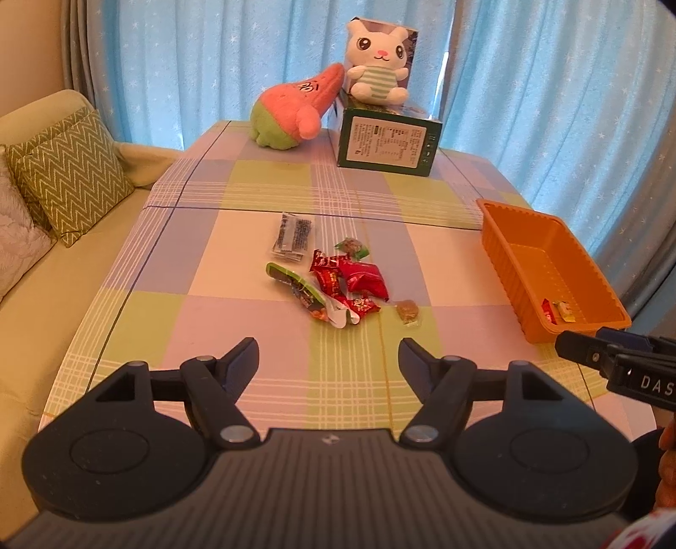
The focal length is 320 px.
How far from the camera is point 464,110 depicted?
2.678 ft

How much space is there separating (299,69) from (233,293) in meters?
0.81

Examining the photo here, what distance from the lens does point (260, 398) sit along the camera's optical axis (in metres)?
0.27

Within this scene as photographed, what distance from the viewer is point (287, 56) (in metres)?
0.80

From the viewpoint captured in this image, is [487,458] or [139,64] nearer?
[487,458]

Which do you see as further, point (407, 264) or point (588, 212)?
point (588, 212)

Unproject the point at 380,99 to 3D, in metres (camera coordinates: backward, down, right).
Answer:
(-0.544, -0.325, 0.097)

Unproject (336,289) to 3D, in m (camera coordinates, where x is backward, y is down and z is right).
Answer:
(-0.359, 0.025, 0.007)

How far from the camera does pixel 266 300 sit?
0.35 metres

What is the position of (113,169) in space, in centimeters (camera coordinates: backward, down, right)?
(-91.4, -35.7, -78.9)

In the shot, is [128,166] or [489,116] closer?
[489,116]

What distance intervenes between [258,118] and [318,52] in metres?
0.40

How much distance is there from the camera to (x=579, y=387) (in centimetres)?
29.7

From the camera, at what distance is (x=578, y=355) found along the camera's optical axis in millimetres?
156

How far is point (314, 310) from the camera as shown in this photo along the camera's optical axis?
1.085 ft

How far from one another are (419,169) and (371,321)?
1.346 feet

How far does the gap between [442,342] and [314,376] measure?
0.501 feet

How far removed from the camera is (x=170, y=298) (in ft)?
1.09

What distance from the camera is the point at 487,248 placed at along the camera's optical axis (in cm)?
46.6

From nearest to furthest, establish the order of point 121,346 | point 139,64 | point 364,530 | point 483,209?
point 364,530, point 121,346, point 483,209, point 139,64

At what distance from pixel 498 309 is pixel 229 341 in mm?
343

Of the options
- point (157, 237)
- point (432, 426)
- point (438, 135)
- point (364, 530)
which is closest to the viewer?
point (364, 530)

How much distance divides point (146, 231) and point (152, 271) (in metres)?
0.09
